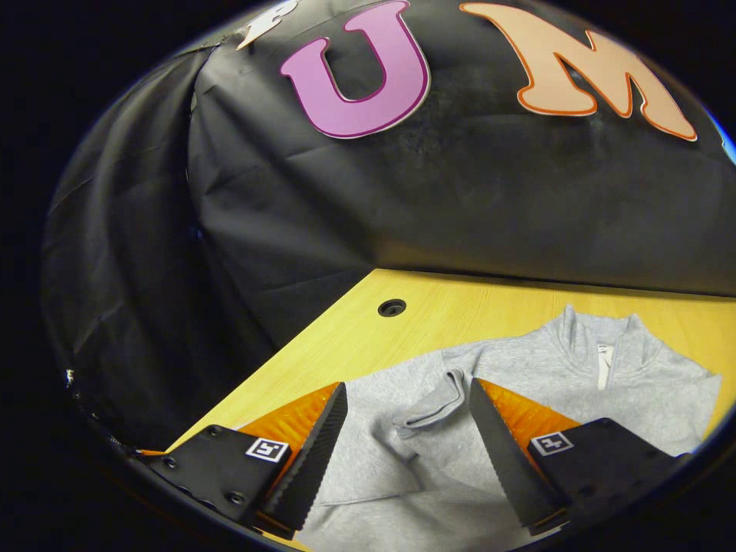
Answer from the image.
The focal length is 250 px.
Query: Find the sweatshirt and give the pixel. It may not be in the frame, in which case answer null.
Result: x=544, y=382
